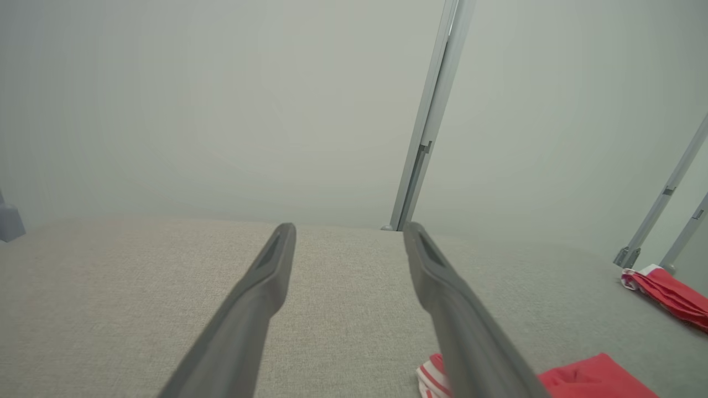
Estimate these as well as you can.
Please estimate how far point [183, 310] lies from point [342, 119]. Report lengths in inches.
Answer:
21.4in
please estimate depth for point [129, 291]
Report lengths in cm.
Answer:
26.2cm
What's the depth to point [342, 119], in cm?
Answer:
66.6cm
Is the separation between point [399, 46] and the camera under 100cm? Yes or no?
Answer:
yes
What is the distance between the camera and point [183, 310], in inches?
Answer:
9.8in
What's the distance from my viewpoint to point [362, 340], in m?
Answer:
0.251m
